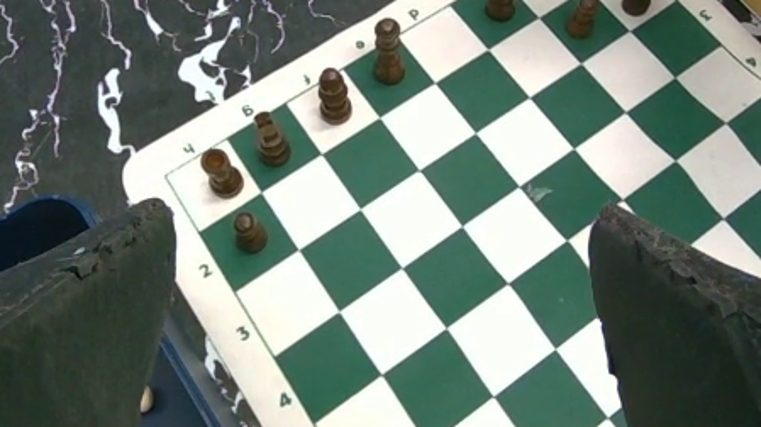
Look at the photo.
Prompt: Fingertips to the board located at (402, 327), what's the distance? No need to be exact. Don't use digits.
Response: Two hundred twelve millimetres.

